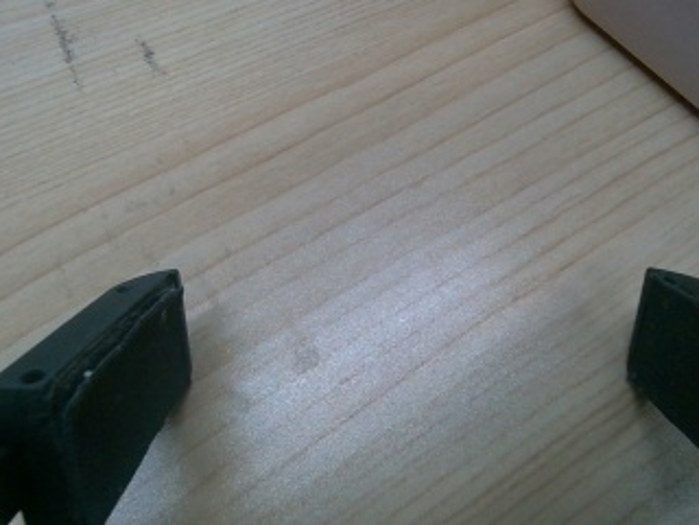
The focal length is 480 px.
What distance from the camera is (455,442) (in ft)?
0.32

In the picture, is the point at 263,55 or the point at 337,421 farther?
the point at 263,55

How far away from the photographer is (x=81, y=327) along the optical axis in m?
0.07

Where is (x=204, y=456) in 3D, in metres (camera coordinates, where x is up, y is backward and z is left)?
(-0.039, -0.096, 0.030)

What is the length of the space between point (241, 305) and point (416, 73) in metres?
0.08

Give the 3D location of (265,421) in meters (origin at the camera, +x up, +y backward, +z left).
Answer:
(-0.033, -0.099, 0.018)

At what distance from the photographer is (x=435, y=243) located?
0.12m

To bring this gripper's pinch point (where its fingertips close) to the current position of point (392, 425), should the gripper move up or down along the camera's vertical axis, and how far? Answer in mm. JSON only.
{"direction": "down", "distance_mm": 26}

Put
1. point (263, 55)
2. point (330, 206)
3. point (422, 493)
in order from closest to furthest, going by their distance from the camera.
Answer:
1. point (422, 493)
2. point (330, 206)
3. point (263, 55)

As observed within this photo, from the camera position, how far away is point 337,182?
122mm

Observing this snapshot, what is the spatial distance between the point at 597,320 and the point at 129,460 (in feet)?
0.32

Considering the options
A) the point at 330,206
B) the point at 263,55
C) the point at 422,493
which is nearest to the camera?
the point at 422,493

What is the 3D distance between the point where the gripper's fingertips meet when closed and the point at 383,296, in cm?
0.5

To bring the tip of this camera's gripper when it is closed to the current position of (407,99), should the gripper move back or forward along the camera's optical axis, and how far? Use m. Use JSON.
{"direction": "forward", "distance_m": 0.019}

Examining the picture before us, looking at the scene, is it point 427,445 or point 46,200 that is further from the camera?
point 46,200

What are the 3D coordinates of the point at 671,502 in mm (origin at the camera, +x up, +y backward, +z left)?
(-47, -92, -64)

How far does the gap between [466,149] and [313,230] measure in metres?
0.05

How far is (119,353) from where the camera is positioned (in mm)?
65

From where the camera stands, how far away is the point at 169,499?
0.09 m

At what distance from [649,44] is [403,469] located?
0.427 feet

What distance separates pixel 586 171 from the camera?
123 mm

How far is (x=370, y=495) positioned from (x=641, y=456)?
56 mm

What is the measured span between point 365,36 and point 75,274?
10.4cm

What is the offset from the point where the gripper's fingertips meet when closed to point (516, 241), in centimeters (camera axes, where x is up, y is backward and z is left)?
(1.3, -0.2, -2.9)

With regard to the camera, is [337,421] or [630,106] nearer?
[337,421]

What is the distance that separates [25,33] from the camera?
0.476 ft

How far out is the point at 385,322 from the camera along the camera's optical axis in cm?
10.7
